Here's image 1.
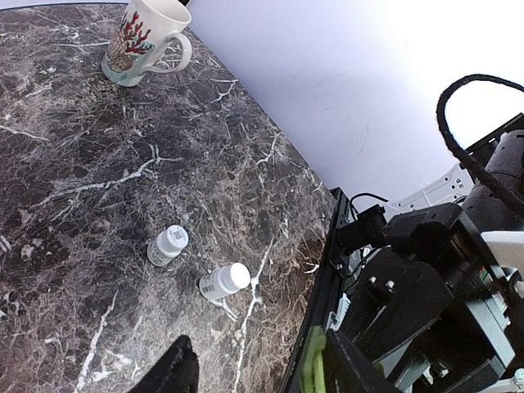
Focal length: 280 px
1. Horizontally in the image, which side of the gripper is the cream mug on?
left
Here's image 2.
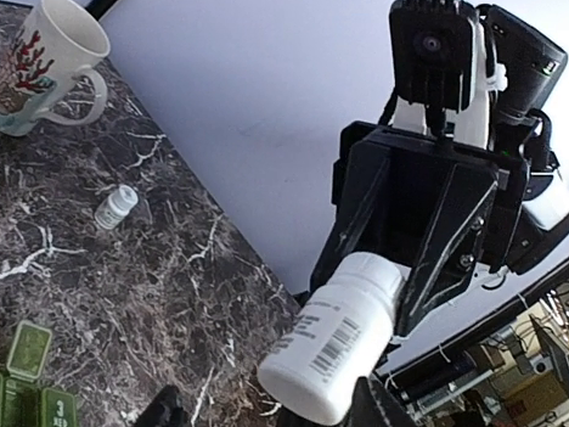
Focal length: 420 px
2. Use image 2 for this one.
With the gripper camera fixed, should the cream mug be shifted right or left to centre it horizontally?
right
